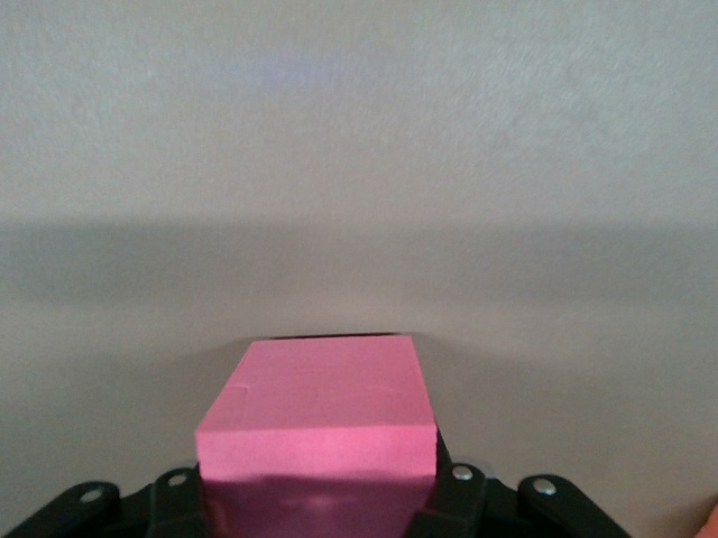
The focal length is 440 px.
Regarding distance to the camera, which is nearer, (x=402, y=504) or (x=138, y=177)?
(x=402, y=504)

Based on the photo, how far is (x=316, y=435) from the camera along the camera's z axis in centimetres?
10.6

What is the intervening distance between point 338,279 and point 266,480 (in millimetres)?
77

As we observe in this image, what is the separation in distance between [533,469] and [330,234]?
0.136 metres

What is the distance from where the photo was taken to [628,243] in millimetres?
166

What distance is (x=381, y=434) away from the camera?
0.350 feet

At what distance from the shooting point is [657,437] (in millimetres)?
187

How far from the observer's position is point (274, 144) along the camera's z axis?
153 millimetres

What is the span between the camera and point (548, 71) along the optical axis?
0.149 meters

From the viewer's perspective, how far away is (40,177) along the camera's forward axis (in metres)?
0.155

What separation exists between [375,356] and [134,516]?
79 millimetres

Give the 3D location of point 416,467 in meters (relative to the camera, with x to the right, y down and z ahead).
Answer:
(0.014, 0.050, 0.109)

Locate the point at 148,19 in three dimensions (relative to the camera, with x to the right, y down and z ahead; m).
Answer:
(-0.071, -0.084, 0.143)

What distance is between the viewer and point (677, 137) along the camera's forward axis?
0.156 m

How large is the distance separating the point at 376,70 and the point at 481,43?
3.7 cm

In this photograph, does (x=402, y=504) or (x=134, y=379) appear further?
(x=134, y=379)

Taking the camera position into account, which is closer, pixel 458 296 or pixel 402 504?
pixel 402 504

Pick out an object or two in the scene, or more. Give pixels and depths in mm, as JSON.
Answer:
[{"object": "red block", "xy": [316, 418], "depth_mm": 111}]
